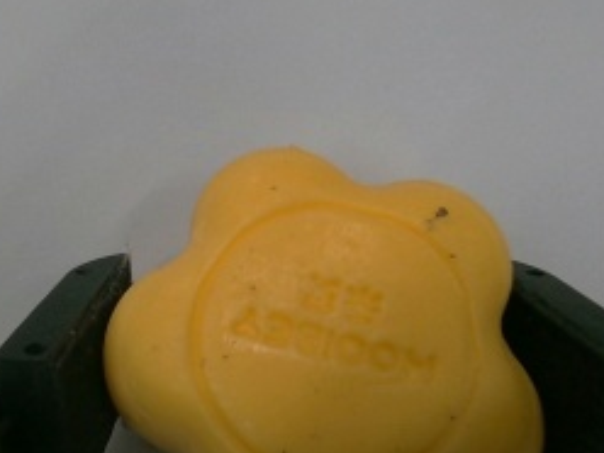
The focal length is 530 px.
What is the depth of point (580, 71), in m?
0.124
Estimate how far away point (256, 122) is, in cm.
12.0
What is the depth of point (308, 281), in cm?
6.3
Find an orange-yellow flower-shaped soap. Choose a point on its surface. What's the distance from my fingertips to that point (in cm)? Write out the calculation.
Where the fingertips would meet: pixel (291, 296), depth: about 11.4 cm
Orange-yellow flower-shaped soap: pixel (315, 373), depth: about 6.1 cm
Forward = object depth - fingertip depth = 6.1 - 11.4 = -5.3 cm
Right of the fingertips: about -0.2 cm
Down from the fingertips: about 0.6 cm
Straight-line distance = sqrt(forward^2 + right^2 + down^2) = sqrt((-5.3)^2 + (-0.2)^2 + 0.6^2) = 5.3 cm
